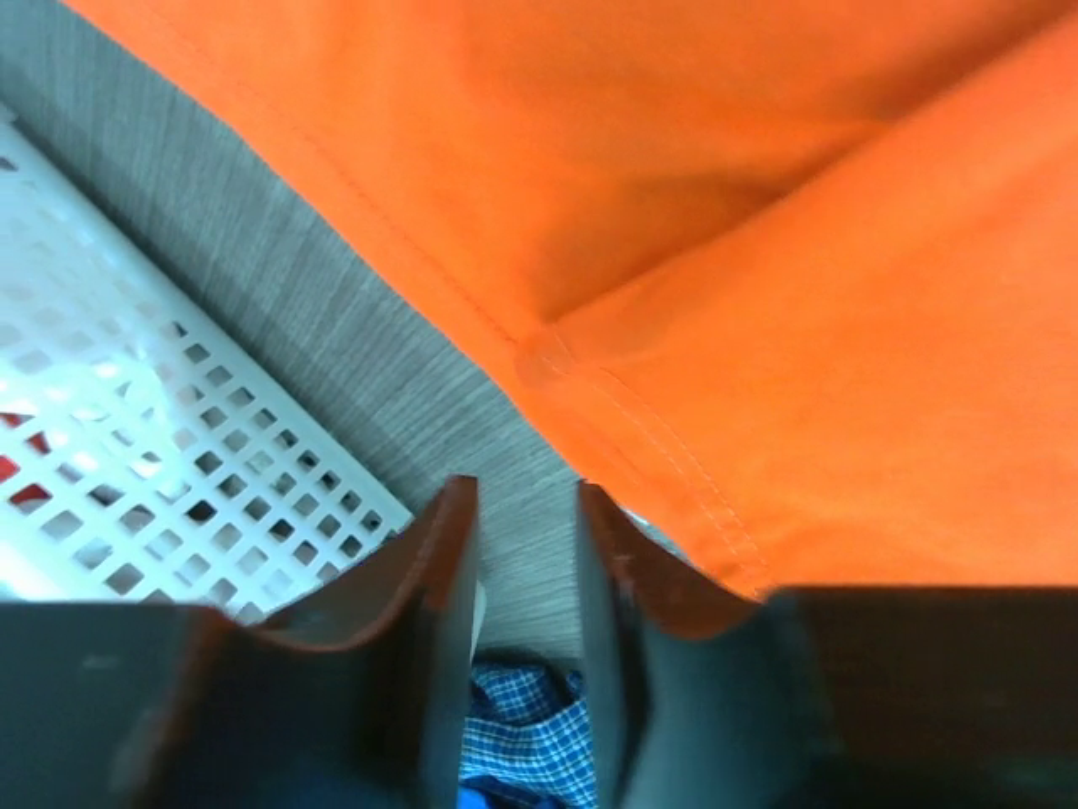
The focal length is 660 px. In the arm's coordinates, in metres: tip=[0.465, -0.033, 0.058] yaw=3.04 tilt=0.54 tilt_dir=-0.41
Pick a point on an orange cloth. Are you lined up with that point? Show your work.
Orange cloth: pixel (753, 248)
Where the gripper would land: (592, 403)
Gap right in the image: about 0.030 m
Gap up in the image: about 0.050 m
Image right, in the arm's axes = (cos(yaw), sin(yaw)) = (cos(3.04), sin(3.04)) = (-0.995, 0.101)
Image up, in the arm's axes = (-sin(yaw), cos(yaw)) = (-0.101, -0.995)
Move = gap right * image right + gap up * image up = 0.030 * (-0.995, 0.101) + 0.050 * (-0.101, -0.995) = (-0.035, -0.047) m
New position = tip + move = (0.465, -0.033) + (-0.035, -0.047) = (0.430, -0.080) m
Length of the move = sqrt((-0.035)^2 + (-0.047)^2) = 0.059 m
Lined up (within 0.02 m)? 0.059 >= 0.02, so no
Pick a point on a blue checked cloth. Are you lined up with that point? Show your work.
Blue checked cloth: pixel (526, 757)
Where the gripper would land: (592, 403)
Gap right in the image: about -0.004 m
Gap up in the image: about -0.169 m
Image right, in the arm's axes = (cos(yaw), sin(yaw)) = (cos(3.04), sin(3.04)) = (-0.995, 0.101)
Image up, in the arm's axes = (-sin(yaw), cos(yaw)) = (-0.101, -0.995)
Move = gap right * image right + gap up * image up = -0.004 * (-0.995, 0.101) + (-0.169) * (-0.101, -0.995) = (0.021, 0.168) m
New position = tip + move = (0.465, -0.033) + (0.021, 0.168) = (0.486, 0.135) m
Length of the move = sqrt(0.021^2 + 0.168^2) = 0.169 m
Lined up (within 0.02 m)? 0.169 >= 0.02, so no
